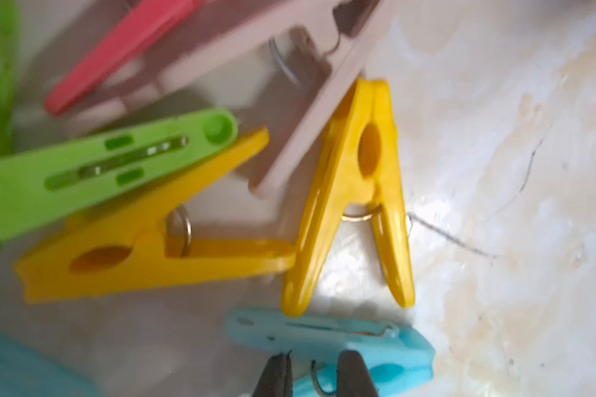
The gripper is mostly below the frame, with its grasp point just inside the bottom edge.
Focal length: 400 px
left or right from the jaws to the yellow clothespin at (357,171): Right
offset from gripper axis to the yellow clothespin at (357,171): Right by 1.2cm, then up by 4.4cm
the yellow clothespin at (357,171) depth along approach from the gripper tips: 1.9cm
